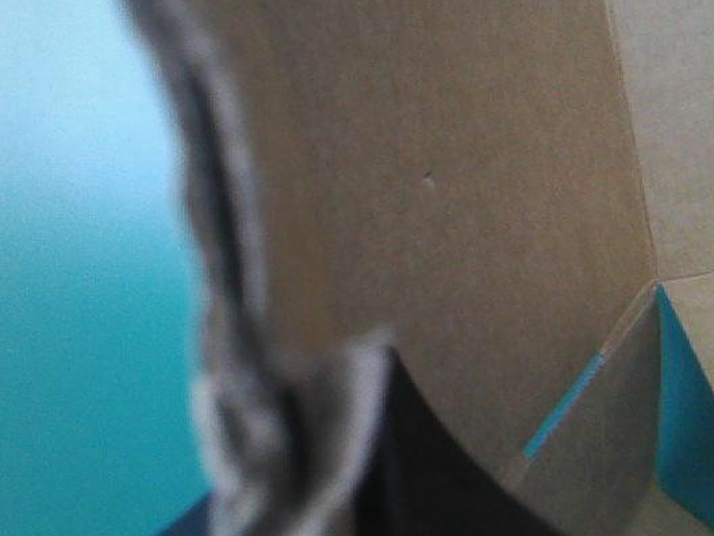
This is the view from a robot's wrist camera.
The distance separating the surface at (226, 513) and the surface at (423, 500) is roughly twenty-one millimetres.
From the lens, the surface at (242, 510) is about seventy-one millimetres away.
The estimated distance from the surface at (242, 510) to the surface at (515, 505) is twenty-nine millimetres.
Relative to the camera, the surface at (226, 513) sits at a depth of seventy-one millimetres.
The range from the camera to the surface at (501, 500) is seventy-four millimetres.
